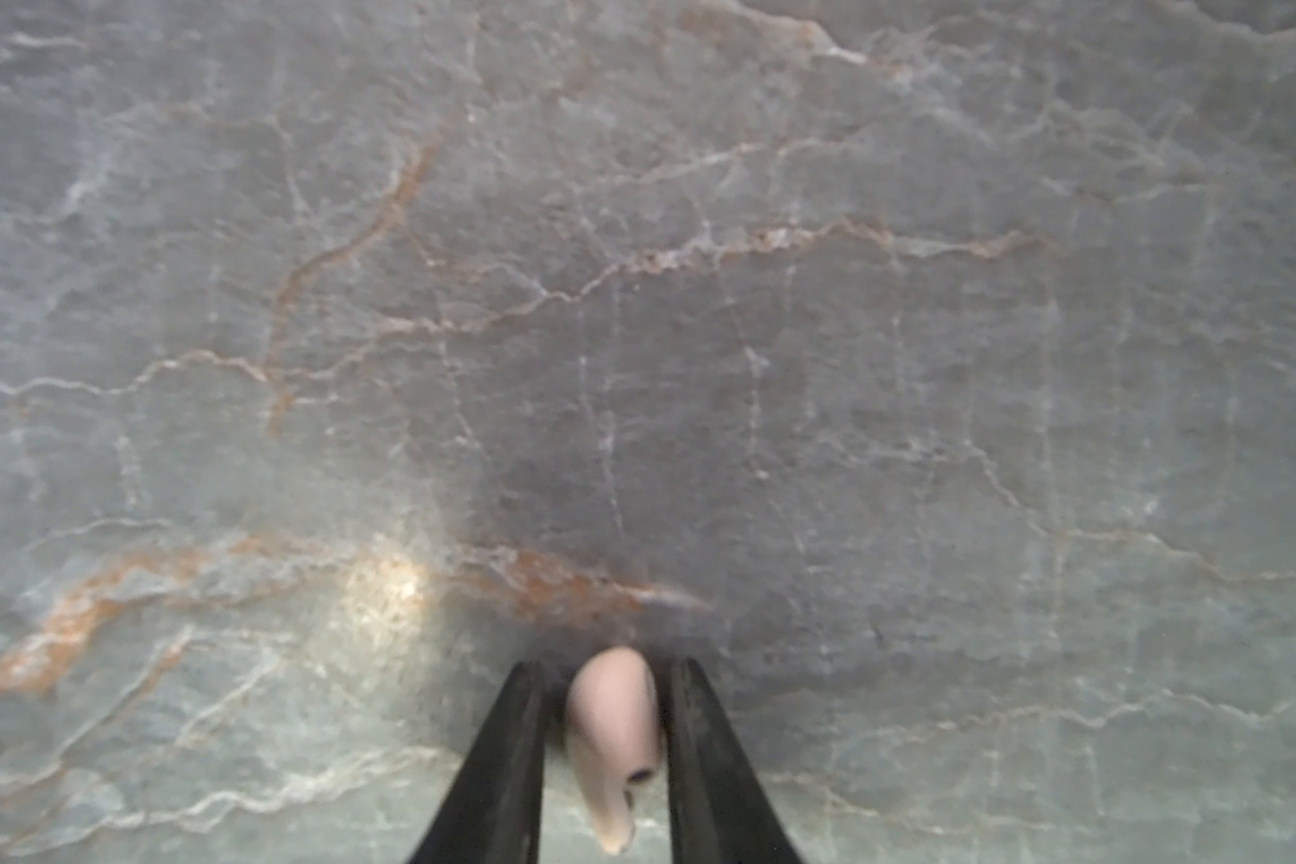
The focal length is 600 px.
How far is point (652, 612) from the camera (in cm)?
9.5
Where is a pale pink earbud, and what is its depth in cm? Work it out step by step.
Location: (611, 697)
Endpoints: (614, 648), (614, 854)
Span in pixels = 854 - 648 = 206 px
Physical span ≈ 3.2 cm
Distance from the camera = focal length × physical span / span in pixels = 600 × 3.2 / 206 = 9.3 cm
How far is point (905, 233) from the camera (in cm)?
8.7
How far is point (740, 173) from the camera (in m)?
0.086
